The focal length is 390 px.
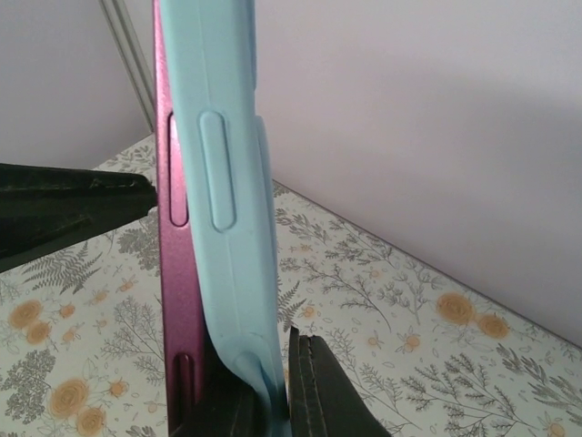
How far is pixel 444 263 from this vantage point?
47.5 centimetres

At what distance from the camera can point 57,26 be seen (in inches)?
23.17

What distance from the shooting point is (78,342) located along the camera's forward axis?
17.66 inches

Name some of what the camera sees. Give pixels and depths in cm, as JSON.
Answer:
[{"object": "light blue case", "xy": [225, 165], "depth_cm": 5.6}]

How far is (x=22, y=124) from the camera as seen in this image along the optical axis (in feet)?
2.004

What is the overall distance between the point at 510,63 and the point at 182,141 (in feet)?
1.016

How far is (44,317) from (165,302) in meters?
0.517

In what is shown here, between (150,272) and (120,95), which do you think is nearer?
(150,272)

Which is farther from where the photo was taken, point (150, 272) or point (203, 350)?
point (150, 272)

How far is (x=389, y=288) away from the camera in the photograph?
46.8 centimetres

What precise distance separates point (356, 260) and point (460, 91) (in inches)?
9.47

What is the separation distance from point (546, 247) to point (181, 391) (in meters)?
0.389

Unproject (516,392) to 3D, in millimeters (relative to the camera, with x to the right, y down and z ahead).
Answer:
(214, 166, 379)

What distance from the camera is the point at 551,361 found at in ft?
1.299

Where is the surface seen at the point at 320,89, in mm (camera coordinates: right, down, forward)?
(32, -143, 436)

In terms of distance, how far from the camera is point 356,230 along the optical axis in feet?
1.748

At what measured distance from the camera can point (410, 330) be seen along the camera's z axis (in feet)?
1.412

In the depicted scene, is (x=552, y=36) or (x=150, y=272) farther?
(x=150, y=272)
